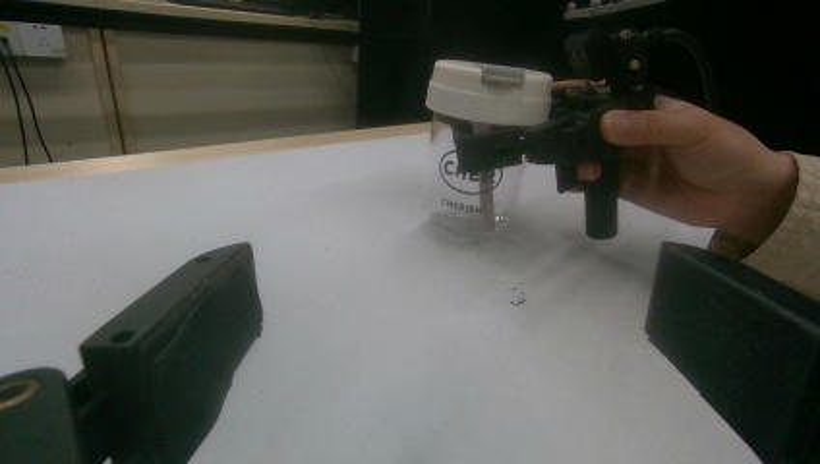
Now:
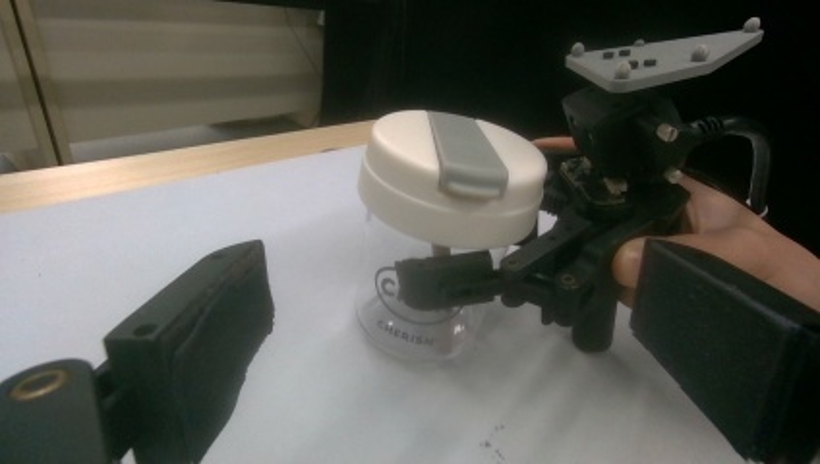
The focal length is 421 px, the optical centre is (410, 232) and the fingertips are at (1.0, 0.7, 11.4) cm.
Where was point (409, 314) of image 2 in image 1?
[464, 187]
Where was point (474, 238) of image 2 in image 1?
[506, 116]
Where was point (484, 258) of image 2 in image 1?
[513, 132]
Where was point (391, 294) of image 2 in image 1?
[451, 173]
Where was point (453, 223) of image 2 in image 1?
[491, 105]
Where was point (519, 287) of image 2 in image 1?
[538, 144]
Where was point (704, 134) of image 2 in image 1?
[651, 37]
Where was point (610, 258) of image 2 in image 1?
[597, 120]
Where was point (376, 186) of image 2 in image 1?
[440, 91]
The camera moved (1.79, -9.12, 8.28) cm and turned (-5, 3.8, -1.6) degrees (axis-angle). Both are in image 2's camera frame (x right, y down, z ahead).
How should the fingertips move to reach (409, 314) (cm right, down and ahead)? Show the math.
In image 1: (464, 187)
Lens distortion: small
Without the rotation = (464, 187) rotated by (5, -3.8, 1.6) degrees = (438, 151)
Disparity in y = 151 - 314 = -163 px
Pixels from centre = 151 - 232 = -81 px
Depth = (focal length * move down - pixels from centre * move ahead) / disparity = (421 * (-9.12) - (-81) * 8.28) / (-163) = (-3839.52 - (-670.68)) / (-163) = -3168.84 / (-163) = 19.4 cm
Right of the camera = (x - centre x) * depth / focal length = (409 - 410) * 19.4 / 421 = 0.0 cm
Down from the camera = (y - centre y) * depth / focal length = (314 - 232) * 19.4 / 421 = 3.8 cm
Offset = (right, down, depth) - fingertips = (0.0, 3.8, 19.4) - (1.0, 0.7, 11.4) = (-1.0, 3.1, 8.0) cm
Between the fingers? no
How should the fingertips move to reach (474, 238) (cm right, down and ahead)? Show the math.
In image 1: (506, 116)
Lens distortion: small
Without the rotation = (506, 116) rotated by (5, -3.8, 1.6) degrees = (483, 80)
Disparity in y = 80 - 238 = -158 px
Pixels from centre = 80 - 232 = -152 px
Depth = (focal length * move down - pixels from centre * move ahead) / disparity = (421 * (-9.12) - (-152) * 8.28) / (-158) = (-3839.52 - (-1258.56)) / (-158) = -2580.96 / (-158) = 16.3 cm
Right of the camera = (x - centre x) * depth / focal length = (474 - 410) * 16.3 / 421 = 2.5 cm
Down from the camera = (y - centre y) * depth / focal length = (238 - 232) * 16.3 / 421 = 0.2 cm
Offset = (right, down, depth) - fingertips = (2.5, 0.2, 16.3) - (1.0, 0.7, 11.4) = (1.5, -0.5, 4.9) cm
Between the fingers? no
